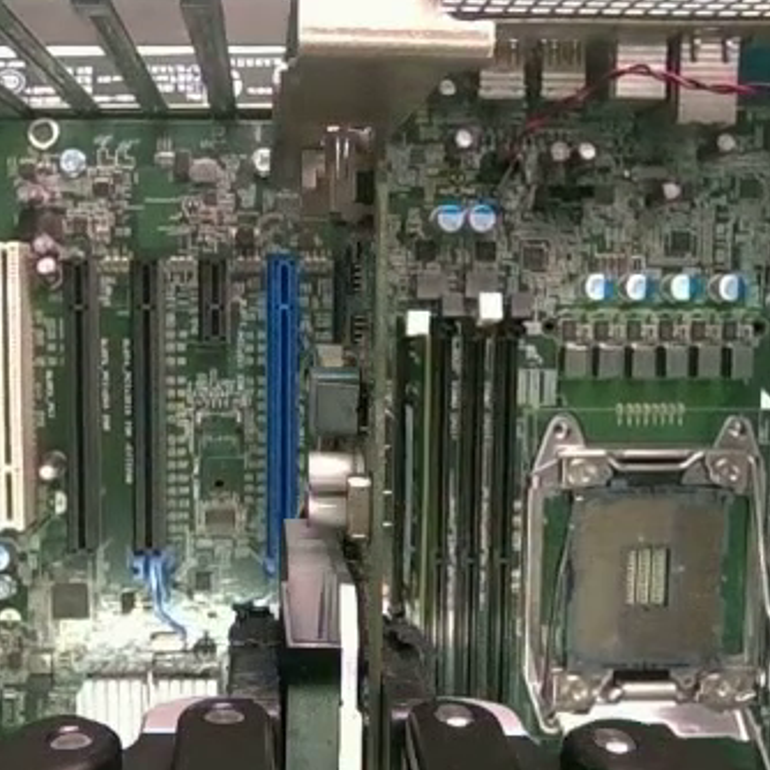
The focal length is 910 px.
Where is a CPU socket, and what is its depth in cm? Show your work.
Position in the image: (646, 605)
Endpoints: (524, 575), (768, 579)
Size in the image = sqrt((768 - 524)**2 + (579 - 575)**2) = 244 px
True size ~ 7.9 cm
Depth = focal length * true size / size in the image = 910 * 7.9 / 244 = 29.5 cm
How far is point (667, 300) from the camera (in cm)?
28.2
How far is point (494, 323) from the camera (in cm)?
27.0
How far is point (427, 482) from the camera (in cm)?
28.1
